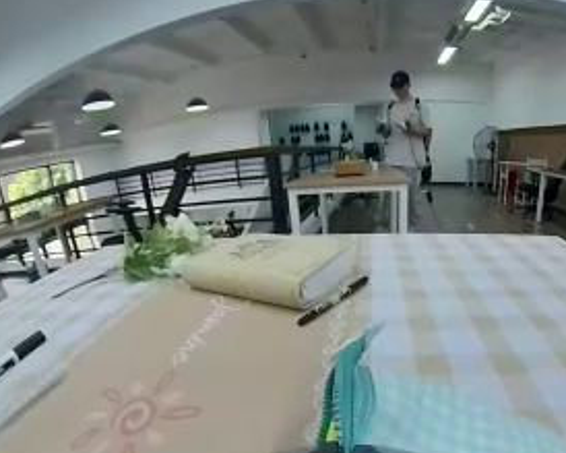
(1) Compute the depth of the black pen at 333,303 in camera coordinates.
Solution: 381 mm
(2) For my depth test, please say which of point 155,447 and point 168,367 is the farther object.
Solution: Point 168,367
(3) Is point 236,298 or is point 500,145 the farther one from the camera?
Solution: Point 500,145
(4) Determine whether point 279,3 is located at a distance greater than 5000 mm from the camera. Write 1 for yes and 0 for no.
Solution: 0
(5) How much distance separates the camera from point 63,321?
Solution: 444 mm
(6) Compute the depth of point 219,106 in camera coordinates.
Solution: 5827 mm
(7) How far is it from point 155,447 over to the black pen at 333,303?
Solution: 257 mm
